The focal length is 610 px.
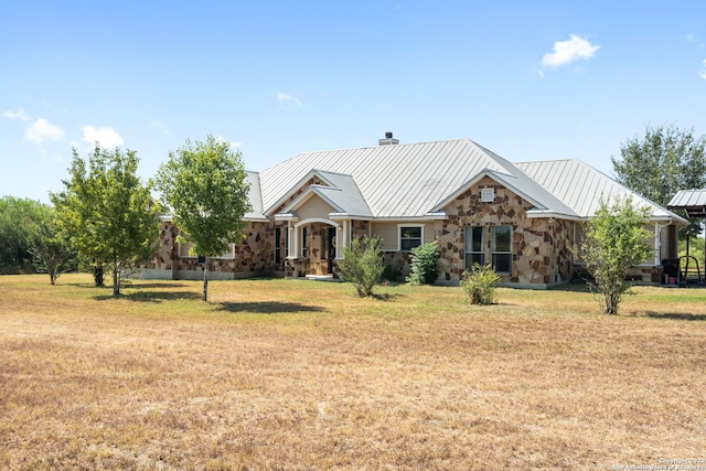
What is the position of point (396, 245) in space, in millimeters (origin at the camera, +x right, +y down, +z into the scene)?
(1954, 445, 27531)

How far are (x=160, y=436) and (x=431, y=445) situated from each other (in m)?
2.85

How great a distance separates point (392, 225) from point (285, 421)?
2104 centimetres

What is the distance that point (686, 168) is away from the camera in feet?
139

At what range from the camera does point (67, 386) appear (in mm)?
8305

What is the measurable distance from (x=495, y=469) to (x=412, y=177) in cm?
2500

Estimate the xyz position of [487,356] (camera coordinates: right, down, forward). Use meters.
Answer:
(2.33, 2.11, 10.68)

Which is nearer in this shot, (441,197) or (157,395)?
(157,395)

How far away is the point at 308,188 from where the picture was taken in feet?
91.6

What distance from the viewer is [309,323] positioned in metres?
14.4

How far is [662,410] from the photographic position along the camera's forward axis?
7.45 meters

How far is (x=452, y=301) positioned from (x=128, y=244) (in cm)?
1119

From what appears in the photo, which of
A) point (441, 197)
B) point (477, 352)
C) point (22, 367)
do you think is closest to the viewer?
point (22, 367)

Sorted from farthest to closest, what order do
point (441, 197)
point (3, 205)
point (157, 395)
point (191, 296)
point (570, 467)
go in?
point (3, 205)
point (441, 197)
point (191, 296)
point (157, 395)
point (570, 467)

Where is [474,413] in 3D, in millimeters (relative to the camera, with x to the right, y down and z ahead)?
(1457, 2122, 7336)

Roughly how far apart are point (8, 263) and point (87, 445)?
3627 cm

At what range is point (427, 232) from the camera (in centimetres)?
2672

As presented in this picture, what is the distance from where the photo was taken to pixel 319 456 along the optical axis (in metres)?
6.00

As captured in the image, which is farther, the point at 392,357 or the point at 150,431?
the point at 392,357

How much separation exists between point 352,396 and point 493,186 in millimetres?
17884

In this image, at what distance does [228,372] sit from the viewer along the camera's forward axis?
9.23 metres

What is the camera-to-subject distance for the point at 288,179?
109 feet

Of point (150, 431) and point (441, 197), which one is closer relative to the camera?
point (150, 431)
